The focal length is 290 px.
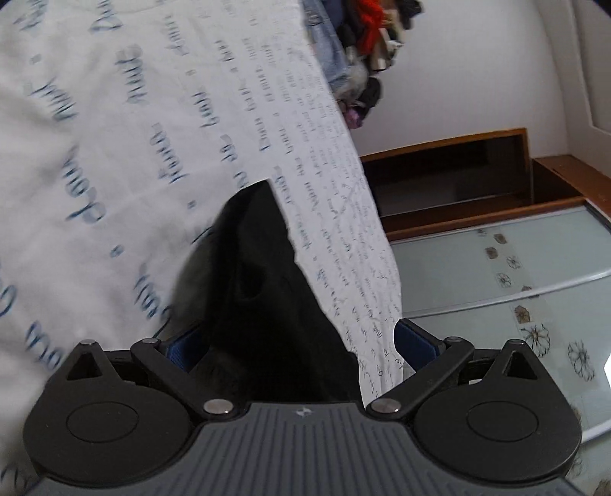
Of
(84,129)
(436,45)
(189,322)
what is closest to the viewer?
(84,129)

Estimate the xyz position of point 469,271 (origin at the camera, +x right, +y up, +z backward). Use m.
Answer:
(0.887, -0.093, -1.357)

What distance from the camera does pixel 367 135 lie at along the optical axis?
263.4 centimetres

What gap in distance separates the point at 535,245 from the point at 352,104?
182.9 centimetres

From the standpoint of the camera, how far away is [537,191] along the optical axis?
84.29 inches

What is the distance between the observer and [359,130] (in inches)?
103.07

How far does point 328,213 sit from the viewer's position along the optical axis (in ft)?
1.399

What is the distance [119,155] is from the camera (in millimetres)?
116

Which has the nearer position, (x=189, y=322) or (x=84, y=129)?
(x=84, y=129)

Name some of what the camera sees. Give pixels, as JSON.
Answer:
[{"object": "black pants", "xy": [267, 298]}]

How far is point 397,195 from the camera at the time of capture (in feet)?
13.312

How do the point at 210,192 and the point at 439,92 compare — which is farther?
the point at 439,92

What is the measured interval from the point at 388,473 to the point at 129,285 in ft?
0.413

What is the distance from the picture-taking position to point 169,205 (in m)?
0.148

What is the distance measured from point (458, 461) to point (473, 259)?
1669 millimetres

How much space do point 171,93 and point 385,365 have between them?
2.034ft

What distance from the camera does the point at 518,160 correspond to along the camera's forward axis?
233.9cm

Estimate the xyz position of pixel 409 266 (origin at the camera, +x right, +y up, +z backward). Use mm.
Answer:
(618, -78, -1619)
